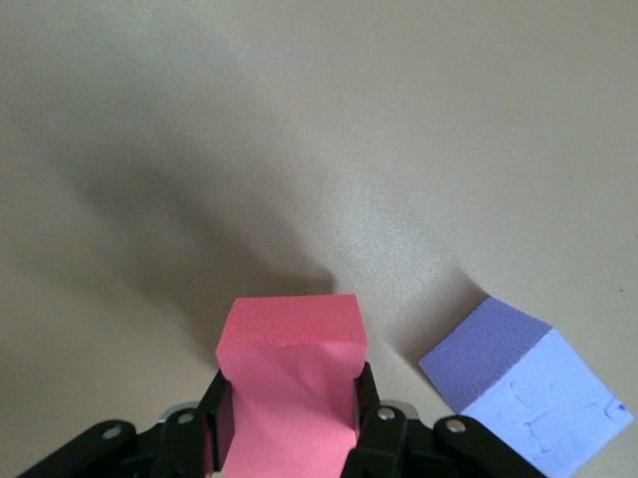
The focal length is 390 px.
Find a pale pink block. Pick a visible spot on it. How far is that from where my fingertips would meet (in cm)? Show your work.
Where the fingertips would meet: pixel (295, 380), depth ≈ 16.4 cm
Pale pink block: pixel (291, 353), depth ≈ 13.4 cm
Forward = object depth - fingertip depth = 13.4 - 16.4 = -3.0 cm
Right of the fingertips ≈ 0.1 cm
Down from the fingertips ≈ -2.1 cm
Straight-line distance = √(forward² + right² + down²) = √((-3.0)² + 0.1² + (-2.1)²) = 3.7 cm
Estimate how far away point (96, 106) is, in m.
0.198
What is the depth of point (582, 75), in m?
0.215
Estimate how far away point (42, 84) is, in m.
0.195
